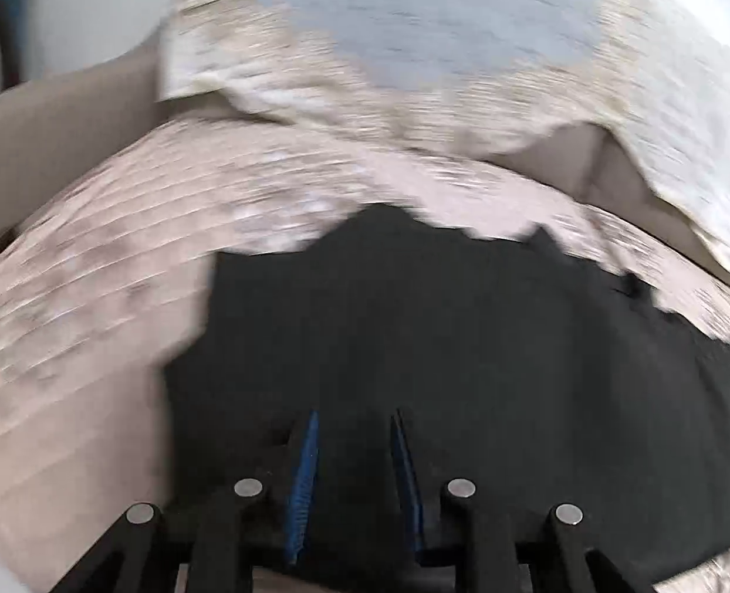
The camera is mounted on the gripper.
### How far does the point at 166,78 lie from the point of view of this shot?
41.5 centimetres

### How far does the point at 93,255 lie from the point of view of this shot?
21.1 centimetres

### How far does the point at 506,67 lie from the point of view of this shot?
39.7 centimetres

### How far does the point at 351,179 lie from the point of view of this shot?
36.1 centimetres

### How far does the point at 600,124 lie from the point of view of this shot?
43.9 centimetres

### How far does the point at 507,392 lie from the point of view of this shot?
16.6 centimetres

